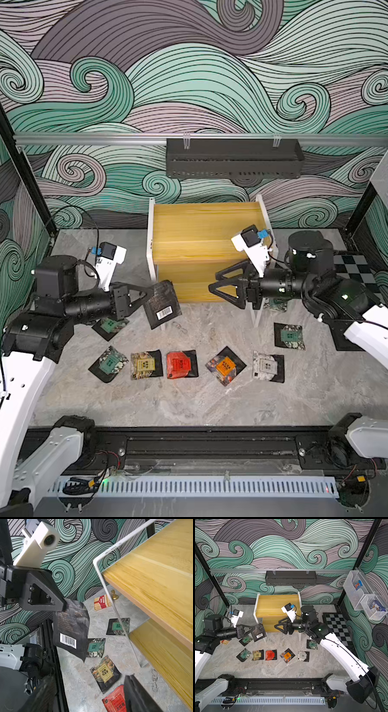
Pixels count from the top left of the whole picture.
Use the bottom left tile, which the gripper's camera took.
Lateral shift needed to align the end effector with the tea bag near (70, 631)?

It's 2.7cm left.

What's the forward offset of the tea bag near (70, 631) from the fingertips along the tool axis?

Something like 11.9cm.

